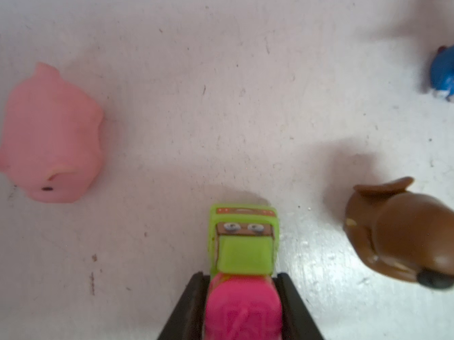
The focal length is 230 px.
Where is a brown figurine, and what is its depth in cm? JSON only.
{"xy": [413, 240], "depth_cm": 6.9}
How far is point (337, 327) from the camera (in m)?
0.11
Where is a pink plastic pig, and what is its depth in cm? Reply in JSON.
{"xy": [47, 154], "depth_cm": 8.1}
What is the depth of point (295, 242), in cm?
10.6
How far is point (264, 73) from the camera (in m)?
0.10
